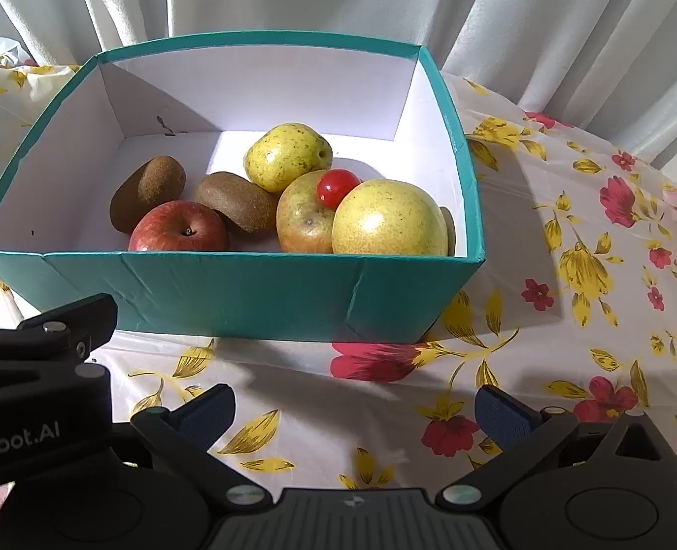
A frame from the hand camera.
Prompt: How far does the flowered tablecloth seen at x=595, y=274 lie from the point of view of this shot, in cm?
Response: Around 29.1 centimeters

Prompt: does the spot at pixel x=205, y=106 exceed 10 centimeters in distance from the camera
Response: Yes

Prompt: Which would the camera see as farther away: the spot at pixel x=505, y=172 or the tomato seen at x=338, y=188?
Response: The spot at pixel x=505, y=172

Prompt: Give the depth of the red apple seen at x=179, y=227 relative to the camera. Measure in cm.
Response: Around 21.2 centimeters

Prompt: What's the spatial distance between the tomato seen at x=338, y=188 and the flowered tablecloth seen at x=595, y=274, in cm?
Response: Around 26.5 centimeters

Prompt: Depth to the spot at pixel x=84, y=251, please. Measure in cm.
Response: Around 25.4 centimeters

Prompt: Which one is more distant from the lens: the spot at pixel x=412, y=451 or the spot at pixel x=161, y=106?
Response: The spot at pixel x=161, y=106

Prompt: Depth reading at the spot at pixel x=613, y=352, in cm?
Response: Around 25.4 centimeters

